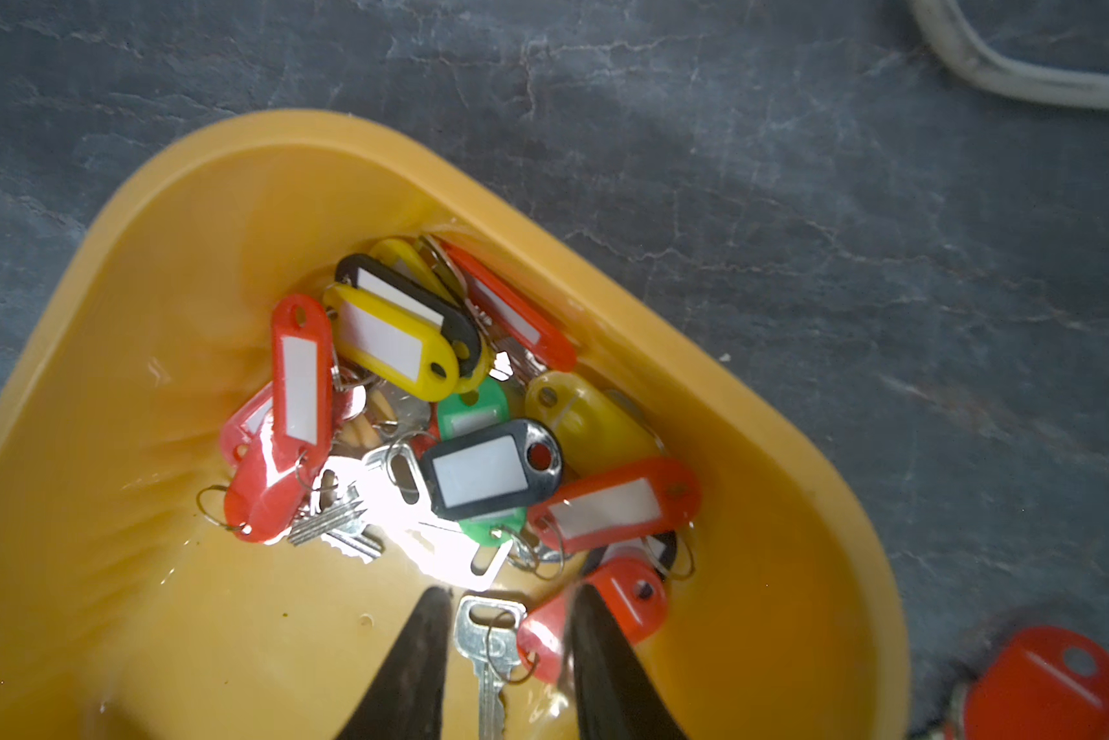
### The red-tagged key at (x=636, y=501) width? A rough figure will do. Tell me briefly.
I'd say 2 cm.

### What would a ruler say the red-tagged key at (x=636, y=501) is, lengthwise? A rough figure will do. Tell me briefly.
Around 5 cm, longest side.

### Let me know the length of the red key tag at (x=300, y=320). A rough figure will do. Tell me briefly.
4 cm or so.

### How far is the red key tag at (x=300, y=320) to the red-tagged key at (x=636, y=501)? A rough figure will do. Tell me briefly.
Around 11 cm.

